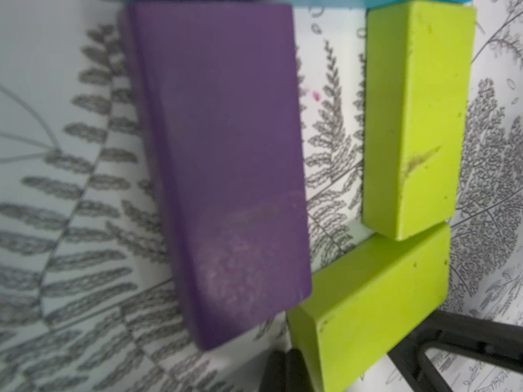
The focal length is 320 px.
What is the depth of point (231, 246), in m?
0.062
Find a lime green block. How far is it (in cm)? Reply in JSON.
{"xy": [419, 33], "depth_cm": 7.8}
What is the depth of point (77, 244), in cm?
6.0
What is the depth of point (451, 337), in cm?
11.7
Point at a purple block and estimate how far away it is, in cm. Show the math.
Position in the image: (211, 52)
Endpoints: (204, 0), (231, 338)
Size in the image = sqrt((231 - 204)^2 + (338 - 0)^2) = 339 px
Real size: about 5.9 cm
Distance from the camera = focal length * real size / size in the image = 320 * 5.9 / 339 = 5.6 cm
